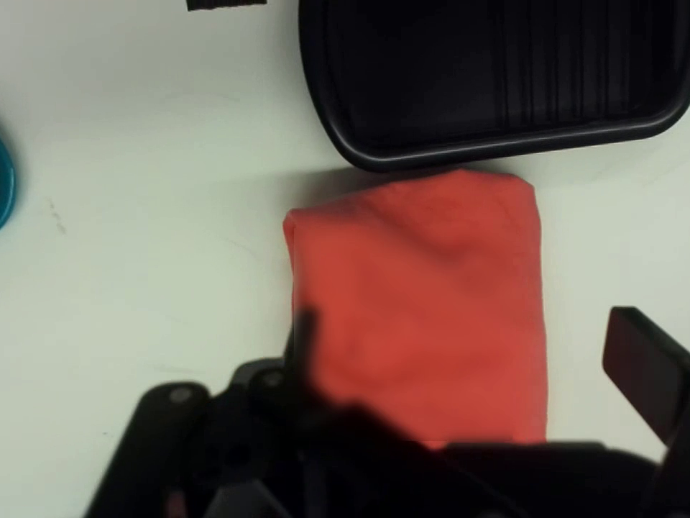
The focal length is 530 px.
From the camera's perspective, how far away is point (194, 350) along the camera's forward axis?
0.40 m

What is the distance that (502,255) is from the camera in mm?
335

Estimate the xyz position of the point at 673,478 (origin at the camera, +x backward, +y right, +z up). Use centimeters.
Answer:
(-7.6, 4.8, -3.2)

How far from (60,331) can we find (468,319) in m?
0.29

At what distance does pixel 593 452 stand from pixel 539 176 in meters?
0.31

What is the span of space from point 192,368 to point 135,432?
31.4cm

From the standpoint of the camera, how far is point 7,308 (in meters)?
0.38

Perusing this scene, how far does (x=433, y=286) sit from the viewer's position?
1.074 feet

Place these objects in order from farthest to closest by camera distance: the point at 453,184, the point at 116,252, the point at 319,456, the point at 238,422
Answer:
the point at 116,252
the point at 453,184
the point at 238,422
the point at 319,456

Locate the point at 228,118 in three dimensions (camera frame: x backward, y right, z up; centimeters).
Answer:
(-35.3, -7.7, 9.3)

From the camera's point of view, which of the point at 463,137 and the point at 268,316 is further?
the point at 268,316

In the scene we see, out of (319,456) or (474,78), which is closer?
(319,456)

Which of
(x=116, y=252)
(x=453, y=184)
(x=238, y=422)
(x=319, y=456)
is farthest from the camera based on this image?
(x=116, y=252)

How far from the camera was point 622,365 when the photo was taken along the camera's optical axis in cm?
14.6

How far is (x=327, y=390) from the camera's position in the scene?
35.6 cm

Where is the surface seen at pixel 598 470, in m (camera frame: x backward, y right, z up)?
(-0.089, 0.043, -0.036)

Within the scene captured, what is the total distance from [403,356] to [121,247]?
0.21m

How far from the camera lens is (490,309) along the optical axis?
1.093 feet

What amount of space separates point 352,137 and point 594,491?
280 mm

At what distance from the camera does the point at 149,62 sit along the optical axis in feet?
1.12

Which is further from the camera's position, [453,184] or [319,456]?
[453,184]

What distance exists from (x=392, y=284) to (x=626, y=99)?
0.20 m

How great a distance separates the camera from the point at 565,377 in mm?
416
